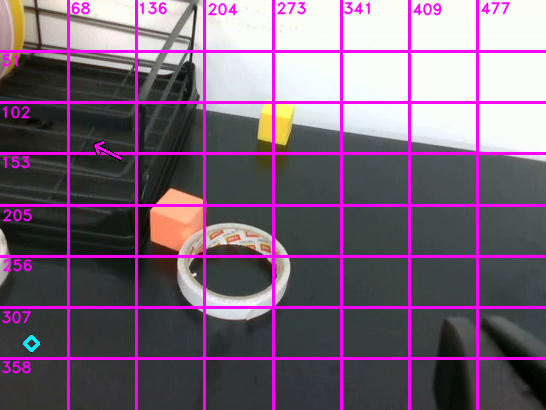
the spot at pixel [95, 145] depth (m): 0.548
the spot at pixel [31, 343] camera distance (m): 0.371
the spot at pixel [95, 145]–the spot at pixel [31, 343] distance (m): 0.243
